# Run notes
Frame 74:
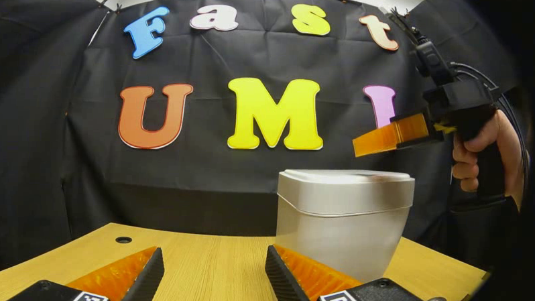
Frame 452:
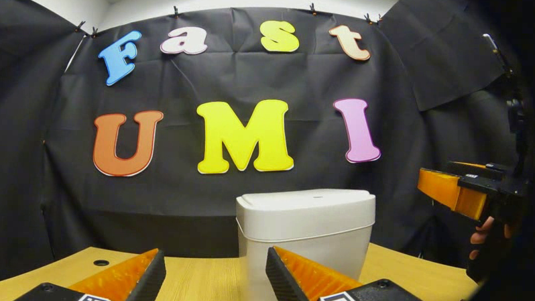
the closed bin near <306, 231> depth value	22 cm
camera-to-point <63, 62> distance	59 cm
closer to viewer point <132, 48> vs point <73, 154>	point <73, 154>
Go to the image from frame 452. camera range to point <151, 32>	79 cm
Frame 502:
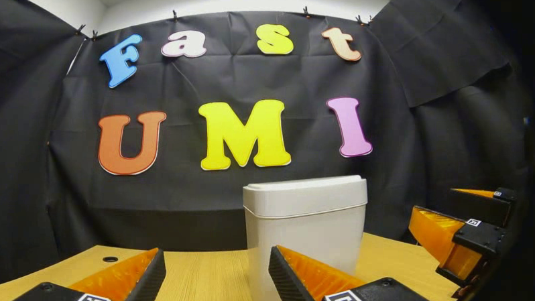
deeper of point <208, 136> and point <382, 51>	point <382, 51>
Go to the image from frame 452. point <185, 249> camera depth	60 cm
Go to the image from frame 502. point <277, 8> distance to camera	107 cm
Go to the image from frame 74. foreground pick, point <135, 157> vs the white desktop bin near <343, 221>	the white desktop bin near <343, 221>
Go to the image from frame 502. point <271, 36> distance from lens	95 cm
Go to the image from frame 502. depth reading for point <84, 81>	67 cm
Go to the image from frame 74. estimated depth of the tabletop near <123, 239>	45 cm
